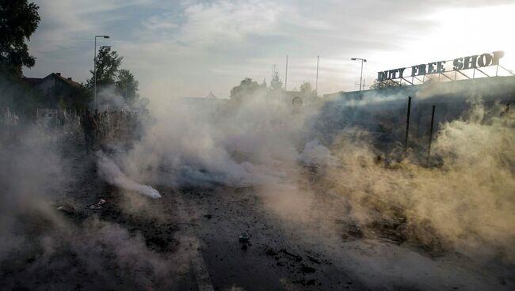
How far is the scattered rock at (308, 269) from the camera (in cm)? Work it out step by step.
Opposite edges: (300, 267), (315, 270)
Real span ≈ 18.2 cm
Apparent span = √((315 - 300)² + (270 - 267)²) = 15 px
Focal length ≈ 330 px
Depth = focal length · real span / apparent span = 330 · 18.2 / 15 = 400.4 cm
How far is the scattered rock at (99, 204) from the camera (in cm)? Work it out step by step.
Opposite edges: (91, 209), (106, 200)
Real span ≈ 31.7 cm
Apparent span = √((106 - 91)² + (209 - 200)²) = 17 px
Depth = focal length · real span / apparent span = 330 · 31.7 / 17 = 615.4 cm
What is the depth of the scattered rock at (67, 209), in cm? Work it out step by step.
Opposite edges: (58, 205), (75, 211)
Real span ≈ 30.2 cm
Apparent span = √((75 - 58)² + (211 - 205)²) = 18 px
Depth = focal length · real span / apparent span = 330 · 30.2 / 18 = 553.7 cm
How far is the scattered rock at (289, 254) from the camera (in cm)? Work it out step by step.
Opposite edges: (281, 249), (301, 260)
Real span ≈ 30.1 cm
Apparent span = √((301 - 281)² + (260 - 249)²) = 23 px
Depth = focal length · real span / apparent span = 330 · 30.1 / 23 = 431.9 cm
